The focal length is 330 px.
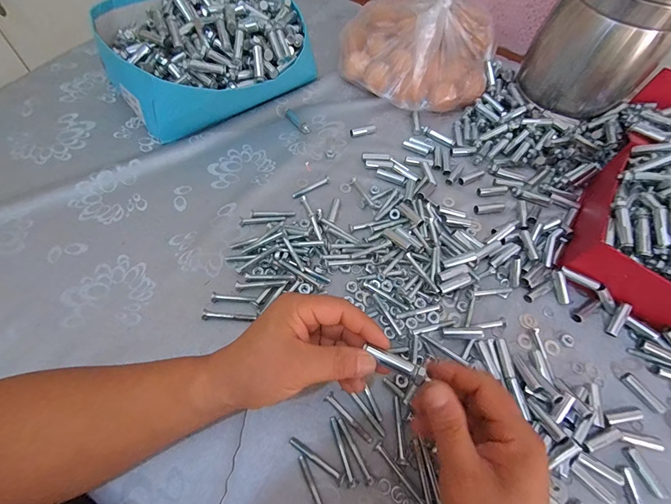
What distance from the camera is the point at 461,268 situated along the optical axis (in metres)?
0.39

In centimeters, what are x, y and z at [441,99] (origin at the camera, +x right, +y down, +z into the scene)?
(16.4, -23.7, 51.1)

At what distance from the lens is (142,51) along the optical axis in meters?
0.42

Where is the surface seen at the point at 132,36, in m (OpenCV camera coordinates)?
(-0.274, -0.291, 0.433)

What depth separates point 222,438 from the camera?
12.00 inches

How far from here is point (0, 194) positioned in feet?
1.29

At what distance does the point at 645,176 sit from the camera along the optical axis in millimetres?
392

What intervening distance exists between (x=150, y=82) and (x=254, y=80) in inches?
4.95

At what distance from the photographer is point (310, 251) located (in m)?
0.39

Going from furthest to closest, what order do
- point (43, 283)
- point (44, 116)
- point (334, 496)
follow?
point (44, 116)
point (43, 283)
point (334, 496)

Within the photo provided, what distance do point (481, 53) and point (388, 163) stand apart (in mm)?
260

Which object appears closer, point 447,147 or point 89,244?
point 89,244

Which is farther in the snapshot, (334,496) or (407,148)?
(407,148)

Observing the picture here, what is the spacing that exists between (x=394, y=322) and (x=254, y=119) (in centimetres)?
35.9

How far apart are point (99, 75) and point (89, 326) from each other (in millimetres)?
410

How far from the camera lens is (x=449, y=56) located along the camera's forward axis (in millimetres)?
499

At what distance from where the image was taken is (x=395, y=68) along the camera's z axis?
508 mm

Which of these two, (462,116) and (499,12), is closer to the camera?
(462,116)

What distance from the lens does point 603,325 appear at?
0.39 m

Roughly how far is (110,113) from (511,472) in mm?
619

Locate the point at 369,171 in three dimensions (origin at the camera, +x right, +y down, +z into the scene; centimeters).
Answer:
(4.7, -11.4, 46.5)

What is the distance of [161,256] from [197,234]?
0.151 feet

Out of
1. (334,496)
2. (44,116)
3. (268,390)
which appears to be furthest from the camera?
(44,116)
